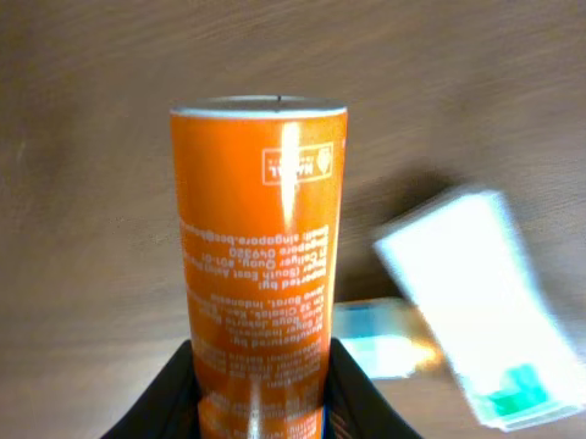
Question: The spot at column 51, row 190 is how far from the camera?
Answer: 25.1 cm

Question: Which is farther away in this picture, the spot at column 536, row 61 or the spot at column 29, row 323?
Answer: The spot at column 29, row 323

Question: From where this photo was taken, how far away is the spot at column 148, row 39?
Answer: 22.5 cm

